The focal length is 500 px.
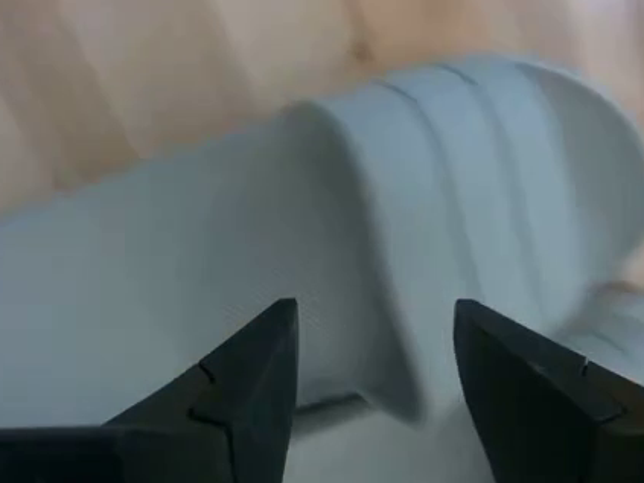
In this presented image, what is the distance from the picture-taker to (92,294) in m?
0.165

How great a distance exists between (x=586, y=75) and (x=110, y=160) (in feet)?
0.617

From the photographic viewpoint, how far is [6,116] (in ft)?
0.495

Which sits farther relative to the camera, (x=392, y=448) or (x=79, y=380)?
(x=392, y=448)

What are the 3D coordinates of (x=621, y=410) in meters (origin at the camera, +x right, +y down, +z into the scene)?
(0.038, 0.021, 0.061)

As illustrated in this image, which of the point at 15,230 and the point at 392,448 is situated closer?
the point at 15,230

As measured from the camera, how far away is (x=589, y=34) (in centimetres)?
19.9

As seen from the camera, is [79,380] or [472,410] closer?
[472,410]

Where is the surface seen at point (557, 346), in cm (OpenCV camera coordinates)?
(4.0, 1.8, 8.1)

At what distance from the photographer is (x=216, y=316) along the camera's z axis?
17.5cm

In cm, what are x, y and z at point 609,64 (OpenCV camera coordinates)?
(12.3, -7.5, 20.4)

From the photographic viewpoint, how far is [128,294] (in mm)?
168

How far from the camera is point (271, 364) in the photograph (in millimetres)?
77

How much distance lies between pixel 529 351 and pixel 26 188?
0.492 ft

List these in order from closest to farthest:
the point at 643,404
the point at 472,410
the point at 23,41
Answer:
the point at 643,404, the point at 472,410, the point at 23,41

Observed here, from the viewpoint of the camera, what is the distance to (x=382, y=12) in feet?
0.575

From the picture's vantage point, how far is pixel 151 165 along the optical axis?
163mm

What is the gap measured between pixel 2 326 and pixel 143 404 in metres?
0.124

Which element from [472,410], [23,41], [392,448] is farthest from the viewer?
[392,448]

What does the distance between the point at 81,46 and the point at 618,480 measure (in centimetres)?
16.9

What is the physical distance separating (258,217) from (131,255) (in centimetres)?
4.3

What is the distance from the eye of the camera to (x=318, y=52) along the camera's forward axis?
0.563 ft

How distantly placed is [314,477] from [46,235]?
0.445ft
